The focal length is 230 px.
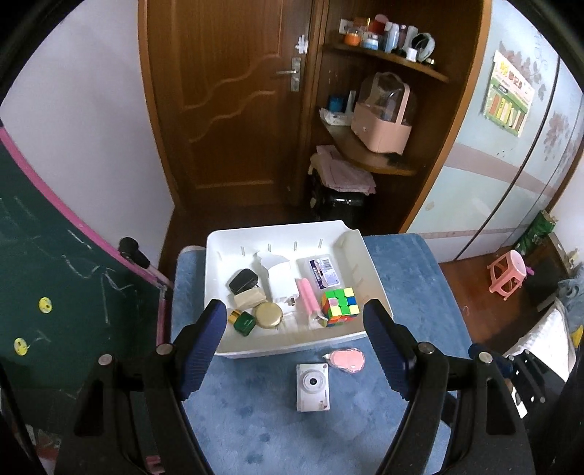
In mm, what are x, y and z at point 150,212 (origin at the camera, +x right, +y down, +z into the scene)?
(-762, -169, 1025)

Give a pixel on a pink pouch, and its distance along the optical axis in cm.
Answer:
(349,360), 35.6 cm

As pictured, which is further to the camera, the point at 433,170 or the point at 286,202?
the point at 286,202

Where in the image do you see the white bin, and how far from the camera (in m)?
[234,238], 0.447 m

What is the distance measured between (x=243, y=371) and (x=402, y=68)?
1.143 metres

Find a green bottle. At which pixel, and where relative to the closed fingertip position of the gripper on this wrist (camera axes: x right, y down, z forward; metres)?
(244, 322), offset (-0.084, 0.102, 0.237)

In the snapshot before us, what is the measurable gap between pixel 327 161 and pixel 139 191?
963 millimetres

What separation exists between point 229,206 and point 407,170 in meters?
1.164

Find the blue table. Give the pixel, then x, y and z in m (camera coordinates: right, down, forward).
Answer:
[412, 292], at (0.284, 0.115, 0.466)

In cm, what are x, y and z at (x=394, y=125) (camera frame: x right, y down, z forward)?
(38.1, -44.3, 69.4)

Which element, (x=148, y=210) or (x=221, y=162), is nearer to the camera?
(x=148, y=210)

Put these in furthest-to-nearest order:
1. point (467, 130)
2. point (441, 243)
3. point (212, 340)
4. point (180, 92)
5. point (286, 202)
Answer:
point (286, 202), point (441, 243), point (180, 92), point (467, 130), point (212, 340)

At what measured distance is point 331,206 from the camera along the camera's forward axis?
1.110 meters

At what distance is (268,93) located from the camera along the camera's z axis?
951 mm

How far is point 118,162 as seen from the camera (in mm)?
677

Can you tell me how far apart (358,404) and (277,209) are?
1.337 metres

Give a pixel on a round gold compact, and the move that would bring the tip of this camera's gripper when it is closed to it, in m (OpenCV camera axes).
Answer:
[268,315], offset (-0.044, 0.099, 0.273)

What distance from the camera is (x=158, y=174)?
3.592ft

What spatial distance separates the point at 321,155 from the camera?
1132 mm

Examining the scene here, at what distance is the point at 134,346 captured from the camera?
38.6 cm

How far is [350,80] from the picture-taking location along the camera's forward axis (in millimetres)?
906

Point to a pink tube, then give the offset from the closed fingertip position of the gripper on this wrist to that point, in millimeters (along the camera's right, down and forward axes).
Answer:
(308,298), offset (31, 67, 283)

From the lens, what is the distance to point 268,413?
0.301 metres
